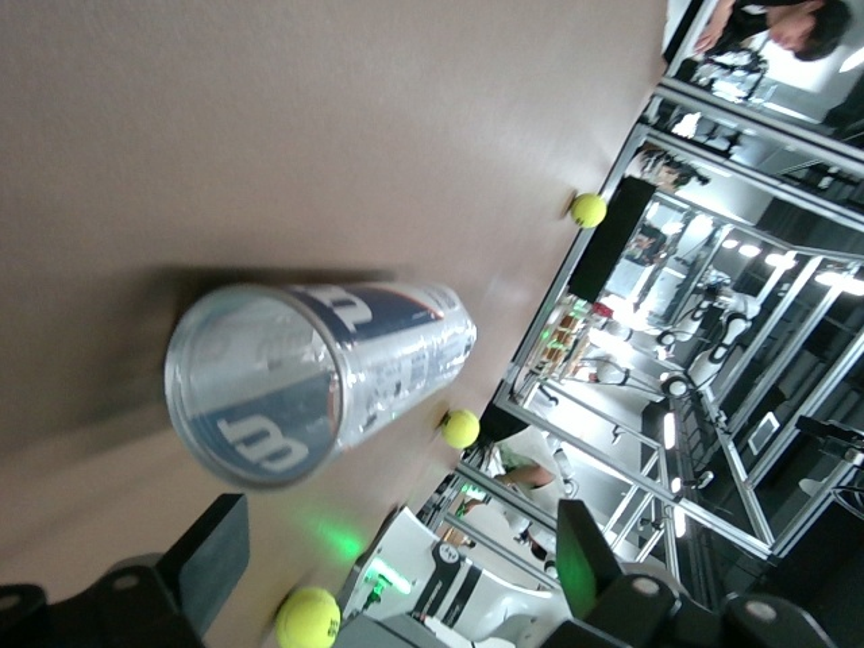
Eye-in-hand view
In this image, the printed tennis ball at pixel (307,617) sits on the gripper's left.
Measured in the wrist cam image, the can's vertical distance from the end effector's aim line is 4.0 cm up.
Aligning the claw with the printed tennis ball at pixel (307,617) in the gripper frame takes 12.1 cm left and 26.1 cm down.
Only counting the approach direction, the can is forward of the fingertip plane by 4.5 cm.
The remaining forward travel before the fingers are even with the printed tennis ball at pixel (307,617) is 34.1 cm.
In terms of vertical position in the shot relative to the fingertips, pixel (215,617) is further down.
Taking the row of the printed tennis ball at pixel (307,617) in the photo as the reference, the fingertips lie above it.
